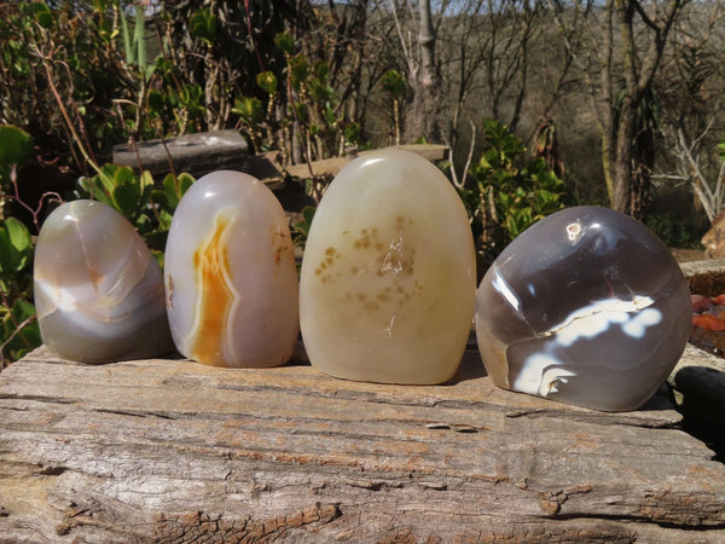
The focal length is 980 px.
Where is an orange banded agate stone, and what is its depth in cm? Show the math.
Location: (232, 275)
Edges: (222, 171), (239, 366)
Span in pixels = sqrt((239 - 222)^2 + (366 - 171)^2) = 196 px
Real span: about 9.0 cm
Distance from the camera = focal length * real span / span in pixels = 980 * 9.0 / 196 = 45.0 cm
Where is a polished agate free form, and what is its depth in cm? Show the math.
Location: (389, 272)
Edges: (382, 381), (394, 149)
Span in pixels = sqrt((394 - 382)^2 + (381 - 149)^2) = 232 px
Real span: about 10.2 cm
Distance from the camera = focal length * real span / span in pixels = 980 * 10.2 / 232 = 43.1 cm
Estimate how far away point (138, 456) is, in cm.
40.8
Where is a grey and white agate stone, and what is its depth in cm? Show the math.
Location: (583, 311)
Edges: (476, 320), (689, 301)
Span in pixels = sqrt((689 - 476)^2 + (320 - 301)^2) = 214 px
Real span: about 9.0 cm
Distance from the camera = focal length * real span / span in pixels = 980 * 9.0 / 214 = 41.2 cm
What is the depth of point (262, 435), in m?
0.41
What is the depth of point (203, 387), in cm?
43.9
